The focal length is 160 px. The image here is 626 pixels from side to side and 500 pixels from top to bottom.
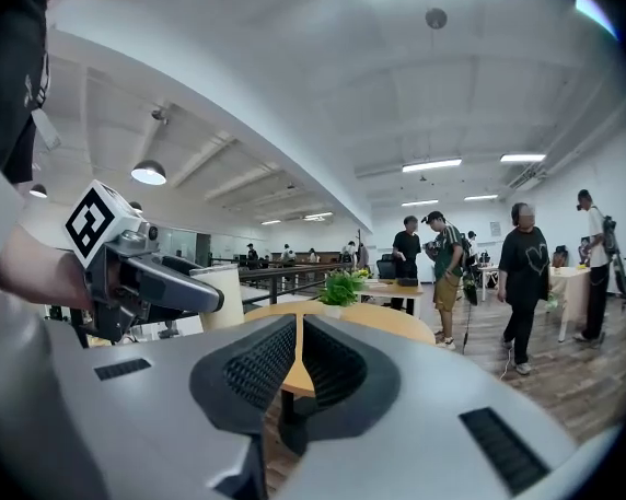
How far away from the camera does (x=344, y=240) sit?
6142 millimetres

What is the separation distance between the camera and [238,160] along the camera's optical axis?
3564mm

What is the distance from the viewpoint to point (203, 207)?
5.525 metres

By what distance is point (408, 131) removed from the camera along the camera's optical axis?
2695mm

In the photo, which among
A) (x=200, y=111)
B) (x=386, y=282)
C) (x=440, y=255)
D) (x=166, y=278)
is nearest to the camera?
(x=166, y=278)

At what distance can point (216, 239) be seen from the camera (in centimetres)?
579.4

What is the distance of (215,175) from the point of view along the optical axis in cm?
415.7

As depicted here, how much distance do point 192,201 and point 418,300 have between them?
7.053m

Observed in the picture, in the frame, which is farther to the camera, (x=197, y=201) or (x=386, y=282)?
(x=197, y=201)

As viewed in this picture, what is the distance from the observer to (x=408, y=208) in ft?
19.505

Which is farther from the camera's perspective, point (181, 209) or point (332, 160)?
point (181, 209)

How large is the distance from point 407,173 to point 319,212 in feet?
10.795

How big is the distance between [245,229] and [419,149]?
6.259m

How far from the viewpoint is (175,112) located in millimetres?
1827

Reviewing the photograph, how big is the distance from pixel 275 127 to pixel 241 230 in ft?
17.436

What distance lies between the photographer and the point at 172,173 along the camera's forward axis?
3711mm

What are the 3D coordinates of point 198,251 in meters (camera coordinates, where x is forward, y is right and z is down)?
(5.464, -4.316, 0.100)

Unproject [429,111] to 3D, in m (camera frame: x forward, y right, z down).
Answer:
(2.100, 2.195, -2.471)

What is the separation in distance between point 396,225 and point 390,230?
31.7 centimetres

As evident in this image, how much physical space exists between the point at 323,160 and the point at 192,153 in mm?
3340

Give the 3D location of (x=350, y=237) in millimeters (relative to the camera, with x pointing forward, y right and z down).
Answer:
(6112, 1412, -440)

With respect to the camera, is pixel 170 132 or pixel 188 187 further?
pixel 188 187

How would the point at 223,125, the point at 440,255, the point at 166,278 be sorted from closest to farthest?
the point at 166,278
the point at 223,125
the point at 440,255
